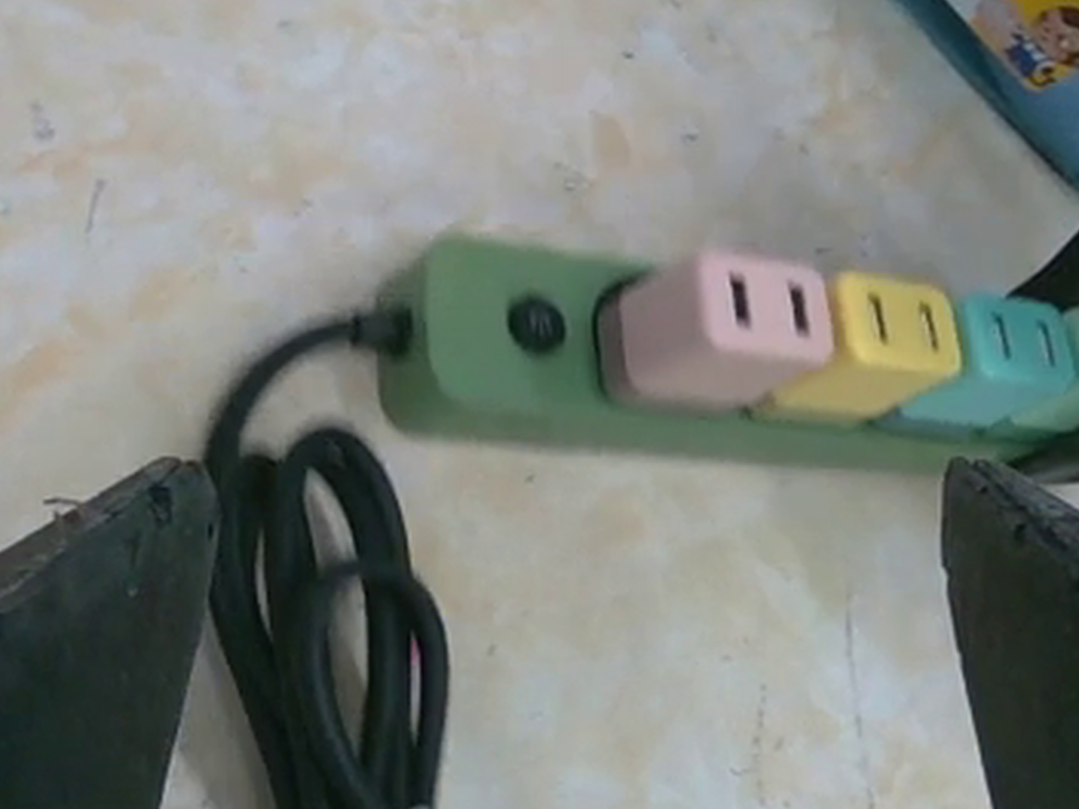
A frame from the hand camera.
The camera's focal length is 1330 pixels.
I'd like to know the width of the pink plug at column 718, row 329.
I'd say 5.7 centimetres.
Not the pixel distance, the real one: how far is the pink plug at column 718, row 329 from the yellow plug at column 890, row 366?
Just about 5.3 centimetres.
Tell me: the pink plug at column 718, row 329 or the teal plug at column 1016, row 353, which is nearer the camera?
Should be the pink plug.
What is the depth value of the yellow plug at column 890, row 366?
Approximately 32.8 centimetres.
